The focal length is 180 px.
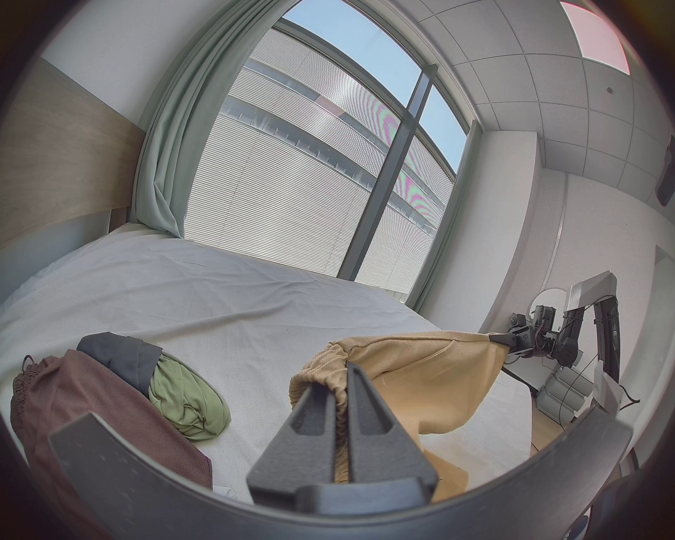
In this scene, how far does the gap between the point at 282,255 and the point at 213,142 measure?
0.843m

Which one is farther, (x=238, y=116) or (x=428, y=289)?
(x=428, y=289)

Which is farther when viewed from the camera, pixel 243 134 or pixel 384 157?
pixel 384 157

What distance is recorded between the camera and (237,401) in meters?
0.245

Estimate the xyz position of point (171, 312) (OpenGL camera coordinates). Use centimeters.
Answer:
(-39.5, -10.0, -33.6)

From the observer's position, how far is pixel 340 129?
3.724 feet

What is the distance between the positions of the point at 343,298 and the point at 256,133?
111.3 centimetres

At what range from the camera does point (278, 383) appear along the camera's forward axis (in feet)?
1.056

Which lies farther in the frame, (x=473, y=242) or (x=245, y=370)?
(x=473, y=242)

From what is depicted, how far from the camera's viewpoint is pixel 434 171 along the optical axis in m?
1.681

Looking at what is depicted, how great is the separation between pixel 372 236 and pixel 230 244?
1089 mm

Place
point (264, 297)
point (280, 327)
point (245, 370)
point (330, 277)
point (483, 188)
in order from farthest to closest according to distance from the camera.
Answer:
1. point (483, 188)
2. point (330, 277)
3. point (264, 297)
4. point (280, 327)
5. point (245, 370)

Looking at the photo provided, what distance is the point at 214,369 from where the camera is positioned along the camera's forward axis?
0.277 meters

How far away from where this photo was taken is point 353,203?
4.733 ft

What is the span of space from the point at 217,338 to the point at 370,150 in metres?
1.613

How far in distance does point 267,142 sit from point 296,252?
77.0 centimetres

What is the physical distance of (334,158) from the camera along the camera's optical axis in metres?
1.203

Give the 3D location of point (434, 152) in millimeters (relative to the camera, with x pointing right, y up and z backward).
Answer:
(1049, 1271, -1598)

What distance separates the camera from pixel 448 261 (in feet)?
6.232

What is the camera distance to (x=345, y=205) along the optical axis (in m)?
1.411

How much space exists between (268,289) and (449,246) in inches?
79.92

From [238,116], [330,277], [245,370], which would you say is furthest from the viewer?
[330,277]

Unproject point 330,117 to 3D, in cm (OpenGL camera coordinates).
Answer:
(-4.1, 109.2, -106.2)
